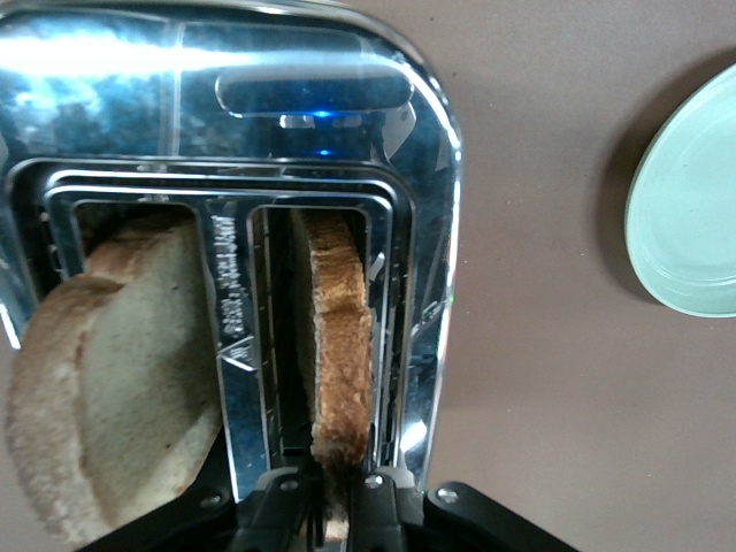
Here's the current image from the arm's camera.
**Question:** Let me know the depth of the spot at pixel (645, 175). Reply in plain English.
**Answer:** The estimated depth of the spot at pixel (645, 175) from the camera is 30.0 centimeters.

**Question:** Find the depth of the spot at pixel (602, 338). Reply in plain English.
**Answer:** In camera coordinates, the spot at pixel (602, 338) has a depth of 38.6 centimeters.

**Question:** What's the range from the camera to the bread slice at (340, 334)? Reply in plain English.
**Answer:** The distance between the lens and the bread slice at (340, 334) is 13.0 centimeters.

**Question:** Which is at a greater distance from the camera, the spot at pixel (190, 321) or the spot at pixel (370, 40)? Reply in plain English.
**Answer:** When the spot at pixel (190, 321) and the spot at pixel (370, 40) are compared by camera distance, the farther is the spot at pixel (190, 321).

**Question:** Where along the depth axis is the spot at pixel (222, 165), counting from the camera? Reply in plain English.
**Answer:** The camera is separated from the spot at pixel (222, 165) by 12.6 centimeters.

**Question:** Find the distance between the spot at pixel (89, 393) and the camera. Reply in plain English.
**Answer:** Along the camera's viewing axis, the spot at pixel (89, 393) is 11.7 centimeters out.

